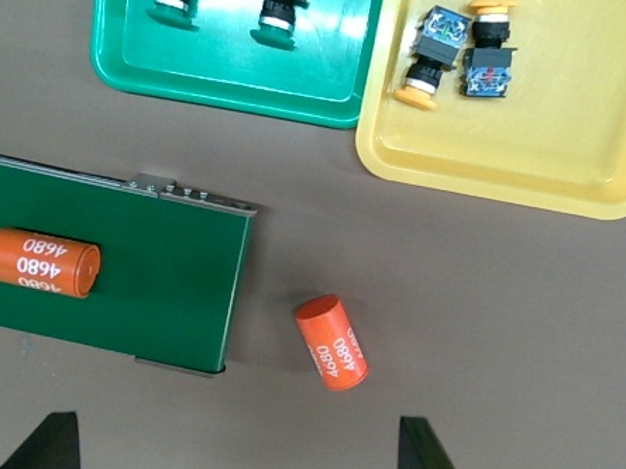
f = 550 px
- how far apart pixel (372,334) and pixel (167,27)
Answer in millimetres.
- 352 mm.
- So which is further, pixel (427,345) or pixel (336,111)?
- Pixel (427,345).
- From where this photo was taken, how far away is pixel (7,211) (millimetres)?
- 450 mm.
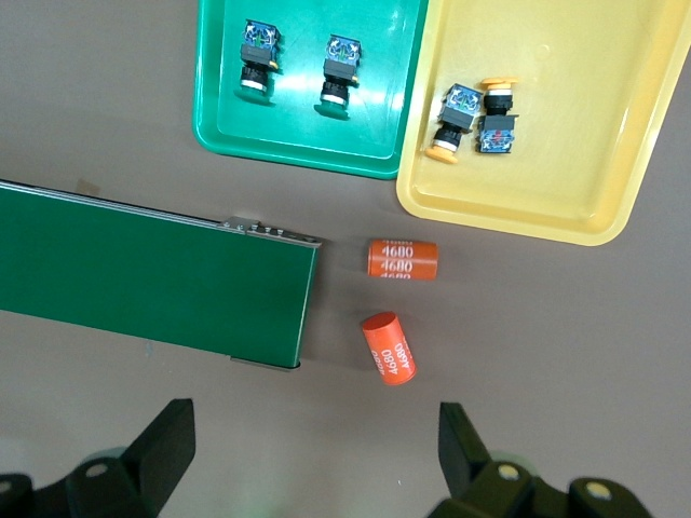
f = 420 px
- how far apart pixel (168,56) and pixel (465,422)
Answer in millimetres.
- 509 mm.
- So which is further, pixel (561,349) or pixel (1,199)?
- Pixel (561,349).
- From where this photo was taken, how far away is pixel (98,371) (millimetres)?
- 595 mm.
